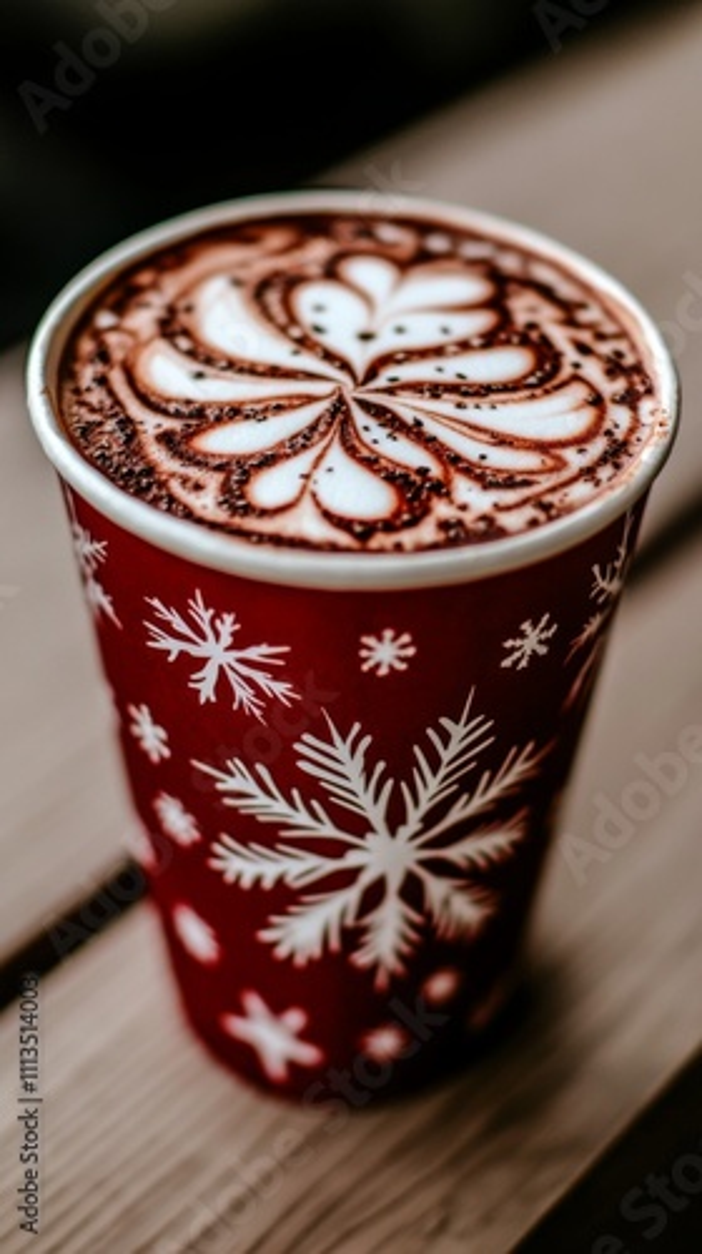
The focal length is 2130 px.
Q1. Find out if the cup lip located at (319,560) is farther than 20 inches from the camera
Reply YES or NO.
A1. NO.

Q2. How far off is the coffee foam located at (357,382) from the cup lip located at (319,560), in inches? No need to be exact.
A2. ~2 inches.

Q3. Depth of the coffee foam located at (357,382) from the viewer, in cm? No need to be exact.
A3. ~31 centimeters.

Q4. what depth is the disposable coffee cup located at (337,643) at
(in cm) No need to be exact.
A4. ~28 centimeters.

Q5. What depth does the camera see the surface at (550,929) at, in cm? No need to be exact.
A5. ~36 centimeters.

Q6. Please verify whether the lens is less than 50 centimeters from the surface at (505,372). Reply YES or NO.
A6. YES.

